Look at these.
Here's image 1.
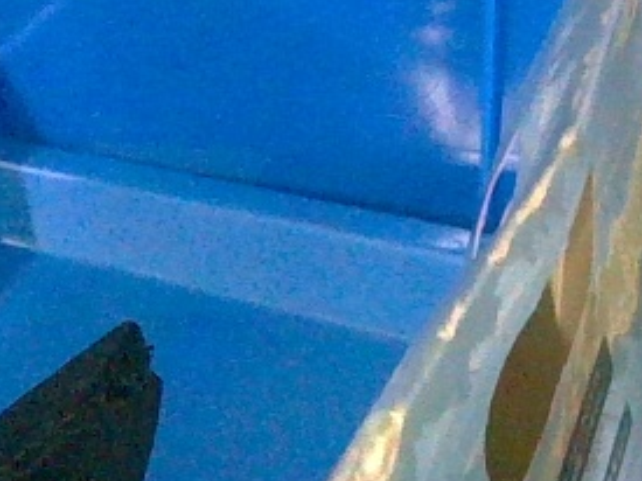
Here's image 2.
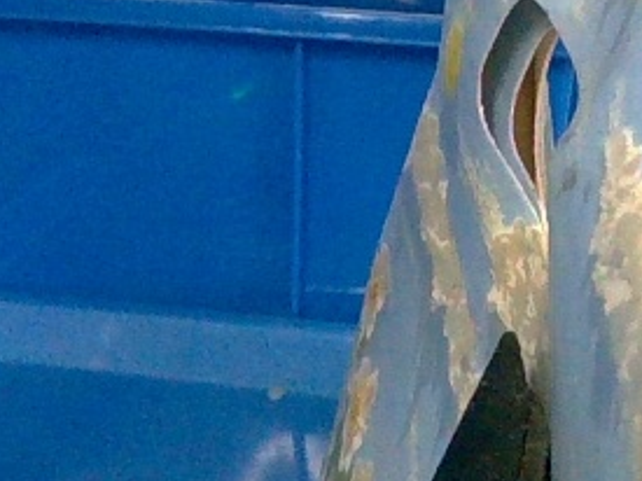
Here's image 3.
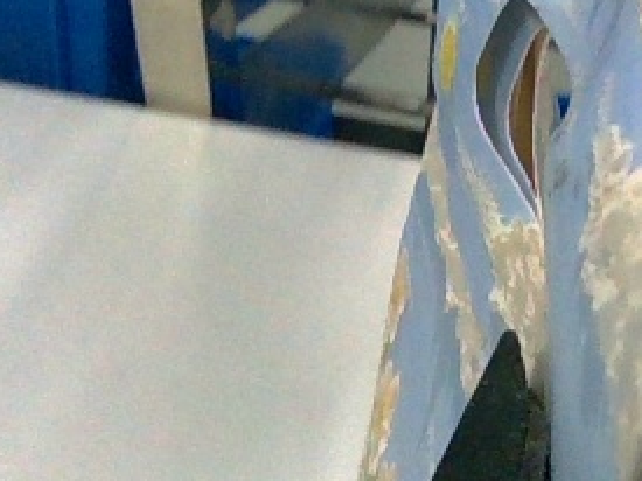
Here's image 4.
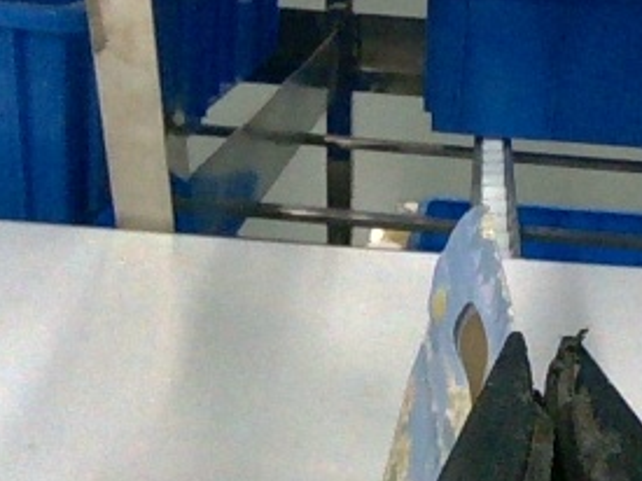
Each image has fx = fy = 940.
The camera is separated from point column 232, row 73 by one hundred ten centimetres.
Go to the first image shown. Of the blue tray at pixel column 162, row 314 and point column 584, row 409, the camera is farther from the blue tray at pixel column 162, row 314.
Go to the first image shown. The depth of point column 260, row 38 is twenty-eight centimetres.
